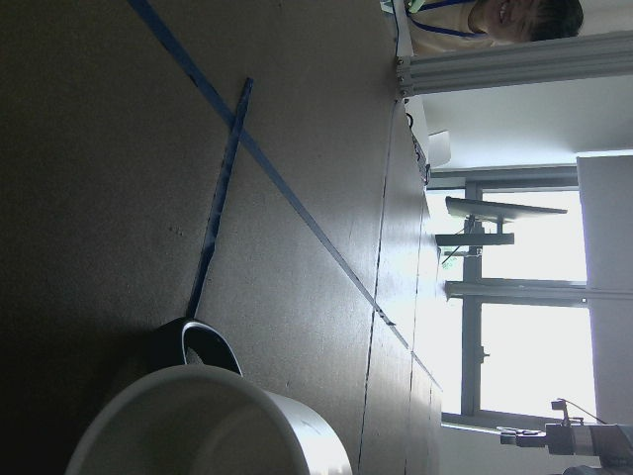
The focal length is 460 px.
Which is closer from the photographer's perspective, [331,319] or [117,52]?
[117,52]

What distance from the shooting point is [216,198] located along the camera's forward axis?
261 mm

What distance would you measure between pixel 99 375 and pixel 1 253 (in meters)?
0.06

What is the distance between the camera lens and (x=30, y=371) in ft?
0.51

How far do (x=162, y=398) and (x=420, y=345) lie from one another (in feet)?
3.19

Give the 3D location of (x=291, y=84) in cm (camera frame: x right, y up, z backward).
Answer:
(-2.0, 12.2, -36.1)

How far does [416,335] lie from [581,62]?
24.32 inches

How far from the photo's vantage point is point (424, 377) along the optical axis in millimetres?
1154

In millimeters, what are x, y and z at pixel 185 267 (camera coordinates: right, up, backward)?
(-67, -14, -234)

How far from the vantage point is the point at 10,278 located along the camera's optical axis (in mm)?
148

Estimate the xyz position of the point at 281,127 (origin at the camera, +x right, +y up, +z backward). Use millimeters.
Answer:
(-26, 84, -343)

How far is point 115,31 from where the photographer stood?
189mm

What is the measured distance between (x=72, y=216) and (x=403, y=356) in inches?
29.87

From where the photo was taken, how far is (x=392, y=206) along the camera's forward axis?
0.75 m

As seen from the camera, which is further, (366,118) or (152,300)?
(366,118)

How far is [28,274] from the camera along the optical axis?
0.15m

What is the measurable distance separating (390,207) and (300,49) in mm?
392

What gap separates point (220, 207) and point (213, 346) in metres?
0.08

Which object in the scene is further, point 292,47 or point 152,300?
point 292,47

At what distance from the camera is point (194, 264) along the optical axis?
241 mm

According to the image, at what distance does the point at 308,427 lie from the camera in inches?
7.04

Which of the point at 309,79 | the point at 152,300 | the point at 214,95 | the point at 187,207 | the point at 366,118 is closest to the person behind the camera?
the point at 152,300

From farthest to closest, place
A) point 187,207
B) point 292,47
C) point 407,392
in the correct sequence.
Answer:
point 407,392 → point 292,47 → point 187,207
